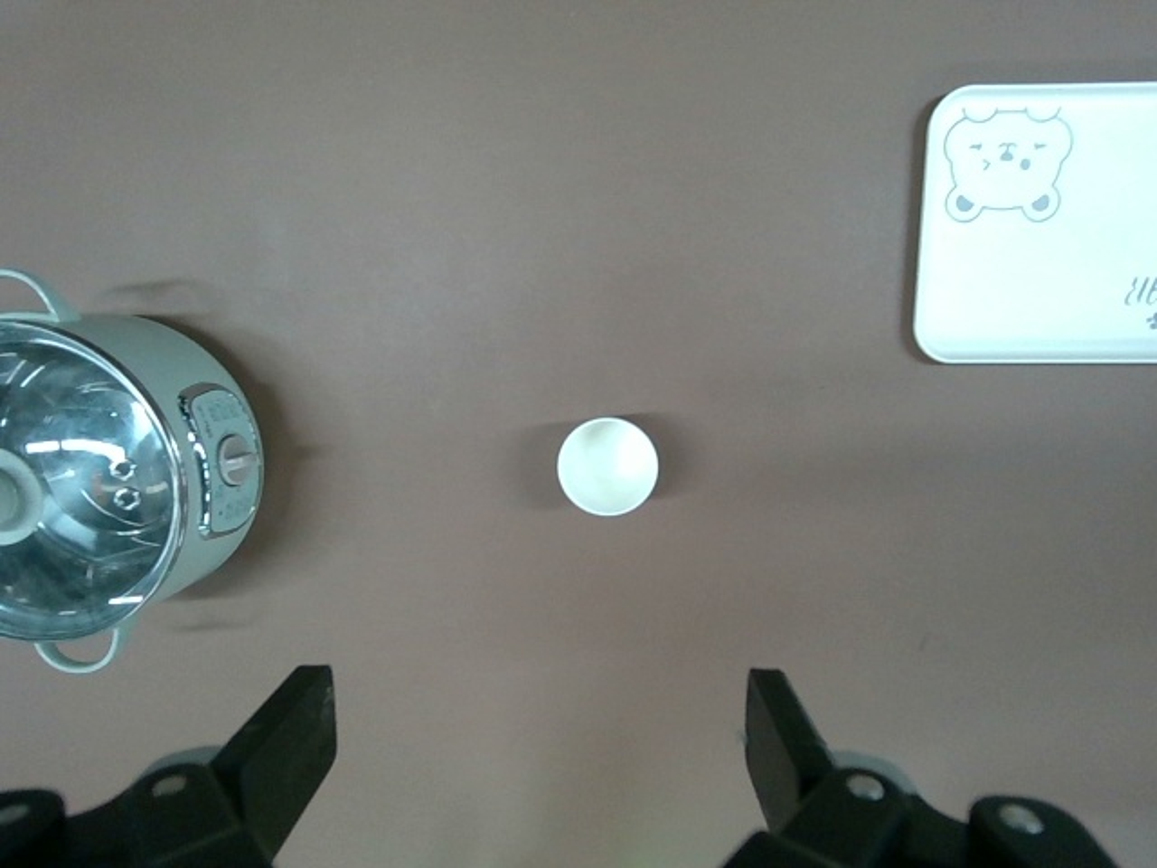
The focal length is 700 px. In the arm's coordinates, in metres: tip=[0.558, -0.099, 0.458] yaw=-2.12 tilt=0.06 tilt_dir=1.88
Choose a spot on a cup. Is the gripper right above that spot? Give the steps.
Cup: at (608, 462)
Spot straight below the gripper: (590, 456)
Gap right in the picture ~ 0.014 m
Gap up in the picture ~ -0.004 m
Picture right, in the arm's axes = (cos(yaw), sin(yaw)) = (cos(-2.12), sin(-2.12)) = (-0.522, -0.853)
Picture up, in the arm's axes = (-sin(yaw), cos(yaw)) = (0.853, -0.522)
Move = gap right * picture right + gap up * picture up = 0.014 * (-0.522, -0.853) + (-0.004) * (0.853, -0.522) = (-0.011, -0.010) m
Goal = tip + move = (0.558, -0.099) + (-0.011, -0.010) = (0.547, -0.109) m
Length of the move = sqrt((-0.011)**2 + (-0.010)**2) = 0.015 m
Lined up (within 0.02 m)? 0.015 < 0.02, so yes
